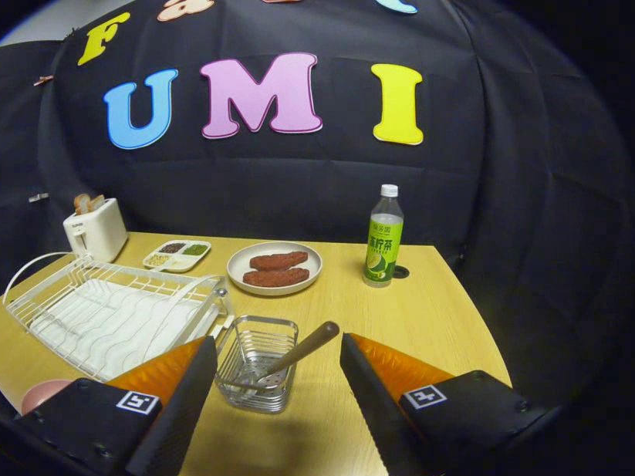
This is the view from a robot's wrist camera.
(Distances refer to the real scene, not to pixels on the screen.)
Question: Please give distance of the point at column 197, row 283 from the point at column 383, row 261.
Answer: approx. 0.306m

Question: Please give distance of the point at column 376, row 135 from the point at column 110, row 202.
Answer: approx. 0.784m

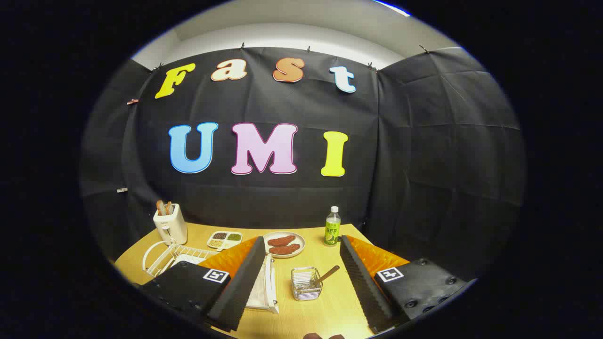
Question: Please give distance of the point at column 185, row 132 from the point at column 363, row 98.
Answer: approx. 1.113m

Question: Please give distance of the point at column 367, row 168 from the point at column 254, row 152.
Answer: approx. 0.687m

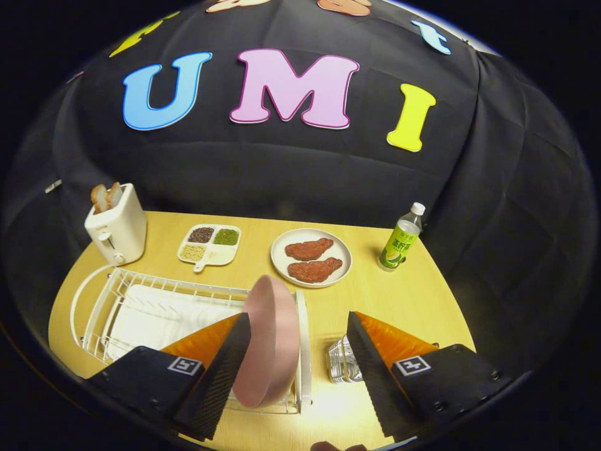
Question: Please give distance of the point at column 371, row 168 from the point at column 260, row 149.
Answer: approx. 0.350m

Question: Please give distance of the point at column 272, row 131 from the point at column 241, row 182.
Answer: approx. 0.197m

